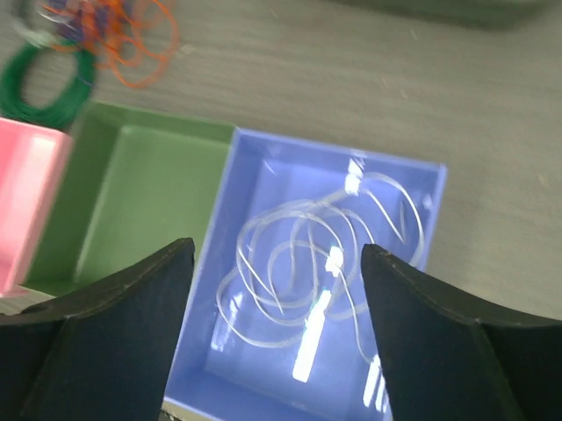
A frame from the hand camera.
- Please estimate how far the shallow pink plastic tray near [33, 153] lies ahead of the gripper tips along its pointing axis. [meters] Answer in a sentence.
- Looking down the gripper's axis, the fingertips are behind the shallow pink plastic tray near [33, 153] by 0.246 m.
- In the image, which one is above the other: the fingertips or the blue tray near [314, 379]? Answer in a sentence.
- The fingertips appear above the blue tray near [314, 379] in the image.
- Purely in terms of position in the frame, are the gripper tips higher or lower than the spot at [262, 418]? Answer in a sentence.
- The gripper tips are higher in the frame.
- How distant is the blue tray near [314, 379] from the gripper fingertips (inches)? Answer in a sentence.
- Right now, the blue tray near [314, 379] is 8.2 in from the gripper tips.
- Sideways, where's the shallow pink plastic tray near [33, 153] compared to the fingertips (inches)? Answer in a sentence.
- The lateral offset of the shallow pink plastic tray near [33, 153] from the gripper fingertips is 12.2 in to the left.
